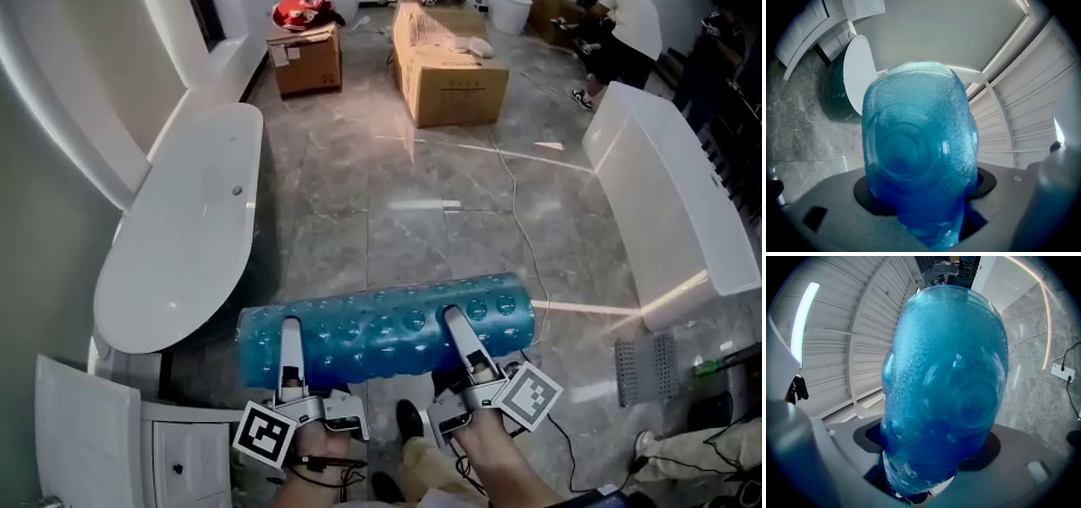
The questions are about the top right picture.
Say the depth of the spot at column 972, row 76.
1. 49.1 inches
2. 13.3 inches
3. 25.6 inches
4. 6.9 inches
1
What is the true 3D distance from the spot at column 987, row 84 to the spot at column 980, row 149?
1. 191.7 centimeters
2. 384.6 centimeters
1
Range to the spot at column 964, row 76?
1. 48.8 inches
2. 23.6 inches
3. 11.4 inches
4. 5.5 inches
1
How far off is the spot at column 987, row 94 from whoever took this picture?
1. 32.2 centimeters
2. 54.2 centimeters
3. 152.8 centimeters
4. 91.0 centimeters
3
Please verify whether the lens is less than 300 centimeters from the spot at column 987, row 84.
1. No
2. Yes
2
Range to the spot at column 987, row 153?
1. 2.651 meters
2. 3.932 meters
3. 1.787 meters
3
